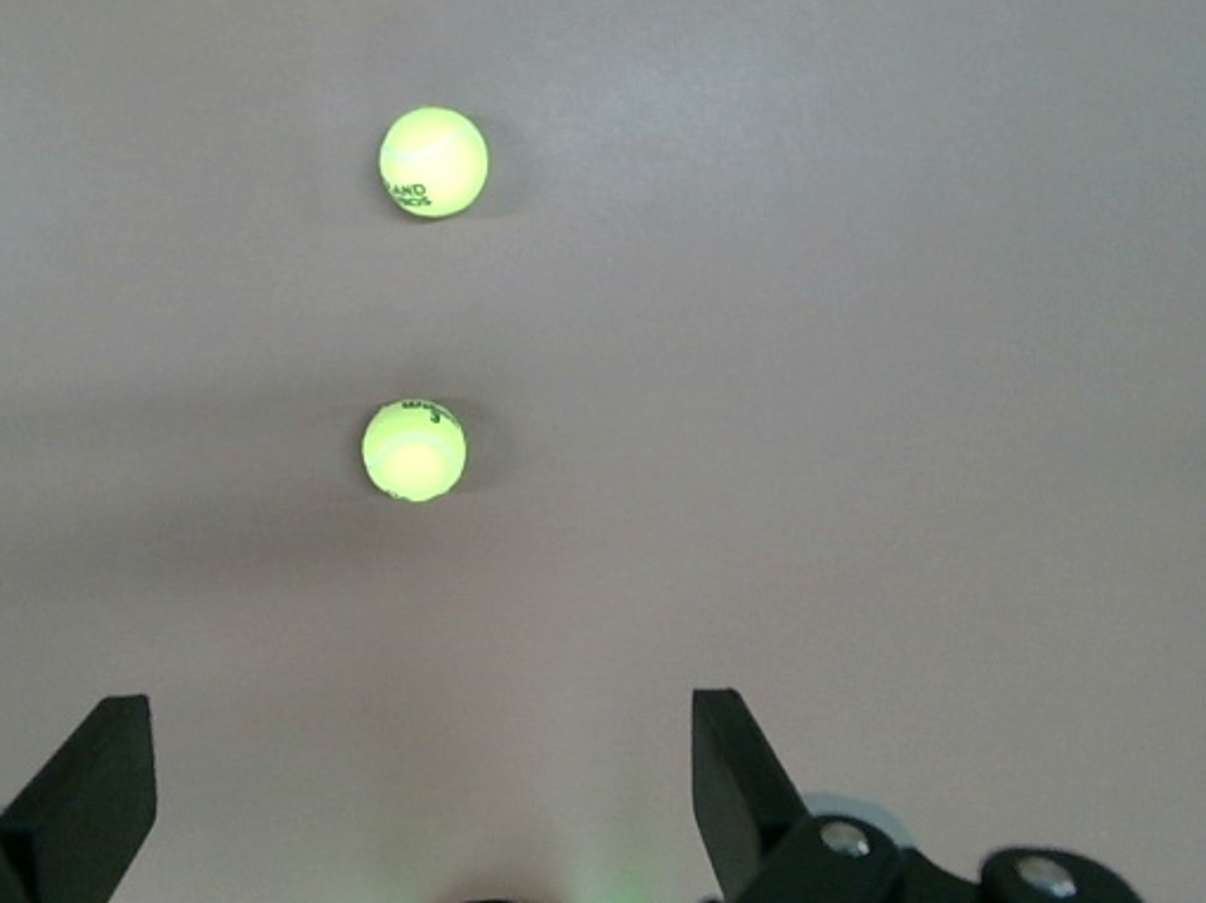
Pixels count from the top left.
**Planning a pinch grasp on the tennis ball near (x=433, y=159): how wide is it (centimeters)? No need to be exact. Leave out the unit.**
7

